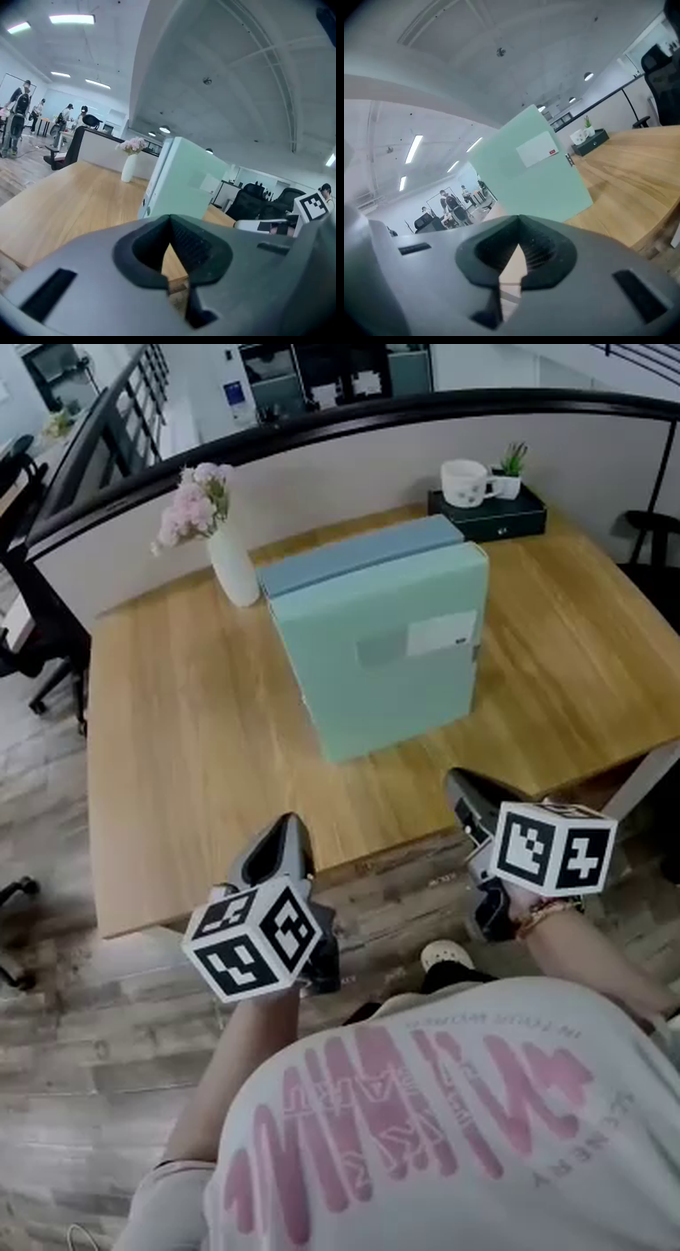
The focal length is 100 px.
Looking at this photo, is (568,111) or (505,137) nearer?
(505,137)

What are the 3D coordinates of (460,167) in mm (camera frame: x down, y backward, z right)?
(-11, -5310, -2967)

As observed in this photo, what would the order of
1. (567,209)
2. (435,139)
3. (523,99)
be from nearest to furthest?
1. (567,209)
2. (435,139)
3. (523,99)

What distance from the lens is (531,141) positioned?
22.6 centimetres

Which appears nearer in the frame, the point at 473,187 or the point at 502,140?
the point at 502,140

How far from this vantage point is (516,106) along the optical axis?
4088 millimetres

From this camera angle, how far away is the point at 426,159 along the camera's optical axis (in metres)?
3.716

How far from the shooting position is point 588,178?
13.94 inches

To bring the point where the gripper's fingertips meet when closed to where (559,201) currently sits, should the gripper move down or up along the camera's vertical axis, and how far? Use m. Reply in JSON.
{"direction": "down", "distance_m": 0.043}

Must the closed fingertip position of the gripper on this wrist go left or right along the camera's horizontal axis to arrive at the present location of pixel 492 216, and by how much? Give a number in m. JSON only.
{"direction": "left", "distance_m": 0.140}

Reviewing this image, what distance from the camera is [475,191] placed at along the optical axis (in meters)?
4.755

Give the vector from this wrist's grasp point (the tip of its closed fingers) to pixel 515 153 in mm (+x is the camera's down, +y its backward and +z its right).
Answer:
(-87, -132, 7)

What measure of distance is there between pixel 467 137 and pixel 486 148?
5.086 m

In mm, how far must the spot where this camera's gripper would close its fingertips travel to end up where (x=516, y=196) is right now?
159

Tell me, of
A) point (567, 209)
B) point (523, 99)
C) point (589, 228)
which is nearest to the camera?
point (589, 228)

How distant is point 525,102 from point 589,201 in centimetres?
501.1

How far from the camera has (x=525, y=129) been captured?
222 millimetres

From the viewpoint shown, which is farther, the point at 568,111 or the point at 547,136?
the point at 568,111

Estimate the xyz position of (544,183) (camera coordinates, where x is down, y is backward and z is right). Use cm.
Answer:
(4.0, -24.5, 8.3)

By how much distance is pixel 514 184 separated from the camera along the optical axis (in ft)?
0.851

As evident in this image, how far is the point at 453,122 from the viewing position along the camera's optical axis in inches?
134.87

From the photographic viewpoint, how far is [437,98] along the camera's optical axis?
0.909 m

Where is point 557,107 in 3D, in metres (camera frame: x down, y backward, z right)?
(-3.500, -4.850, 2.612)

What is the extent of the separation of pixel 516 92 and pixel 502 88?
29.15 inches

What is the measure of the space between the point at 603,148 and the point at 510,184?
60.1 cm

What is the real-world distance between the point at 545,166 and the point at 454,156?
565.4cm

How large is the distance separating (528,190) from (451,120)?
4.257m
